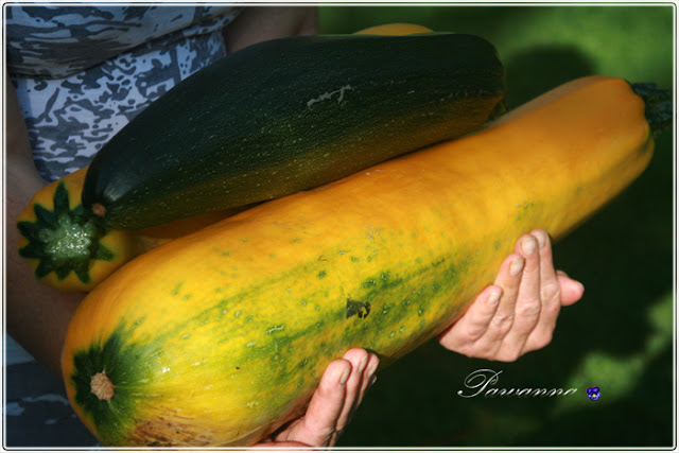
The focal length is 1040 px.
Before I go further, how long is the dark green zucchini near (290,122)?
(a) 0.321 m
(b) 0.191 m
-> (a)
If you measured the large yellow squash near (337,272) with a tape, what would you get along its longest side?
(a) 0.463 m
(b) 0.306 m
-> (a)
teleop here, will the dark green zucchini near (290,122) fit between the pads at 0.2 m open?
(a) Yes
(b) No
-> (a)
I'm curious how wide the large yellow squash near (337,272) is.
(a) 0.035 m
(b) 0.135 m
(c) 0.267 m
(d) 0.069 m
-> (b)
